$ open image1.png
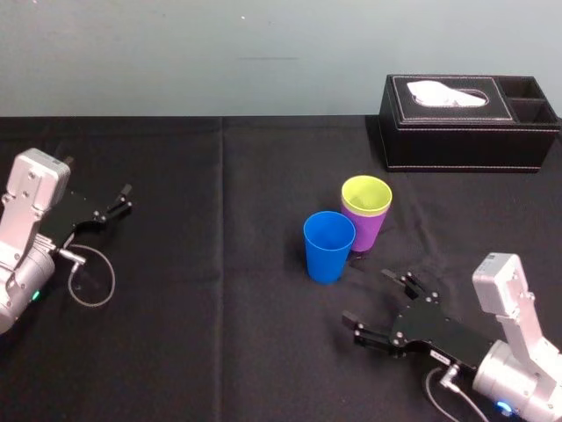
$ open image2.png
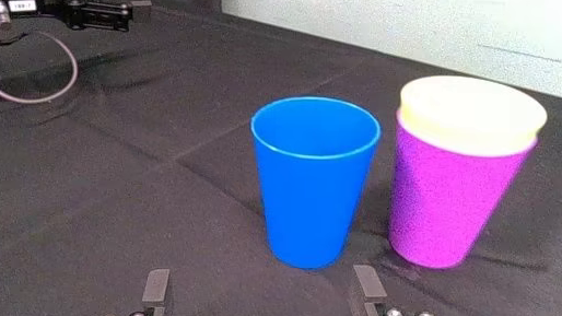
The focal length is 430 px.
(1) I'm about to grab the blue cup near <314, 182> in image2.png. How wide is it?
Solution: That'd be about 56 mm.
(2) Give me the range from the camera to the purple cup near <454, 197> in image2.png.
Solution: Maybe 206 mm.
